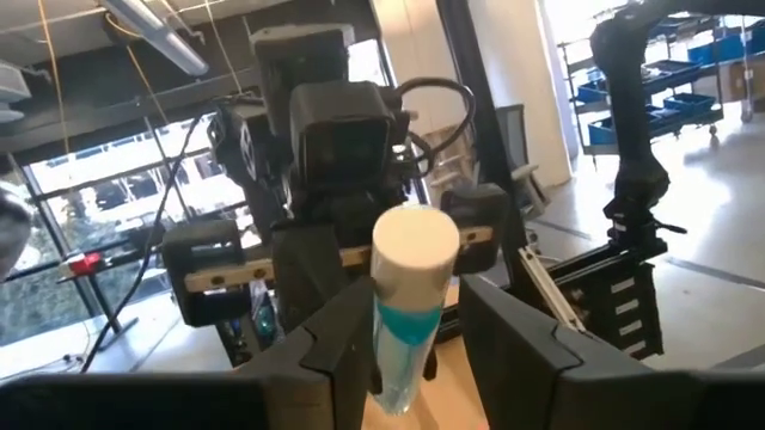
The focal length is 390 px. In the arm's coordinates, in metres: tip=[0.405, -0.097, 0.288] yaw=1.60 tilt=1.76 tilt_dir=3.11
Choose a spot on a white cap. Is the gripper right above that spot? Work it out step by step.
White cap: at (415, 234)
Where the gripper would land: (420, 286)
Error right in the picture ≈ 0.003 m
Error up in the picture ≈ -0.007 m (as if seen from straight overhead; perspective puts the point's pixel above the landing spot)
Picture right, in the arm's axes = (cos(yaw), sin(yaw)) = (cos(1.60), sin(1.60)) = (-0.029, 1.000)
Picture up, in the arm's axes = (-sin(yaw), cos(yaw)) = (-1.000, -0.029)
Move = error right × picture right + error up × picture up = 0.003 × (-0.029, 1.000) + (-0.007) × (-1.000, -0.029) = (0.007, 0.003) m
Goal = tip + move = (0.405, -0.097) + (0.007, 0.003) = (0.412, -0.094) m
Length of the move = √(0.007² + 0.003²) = 0.008 m
Lined up (within 0.02 m)? 0.008 < 0.02, so yes
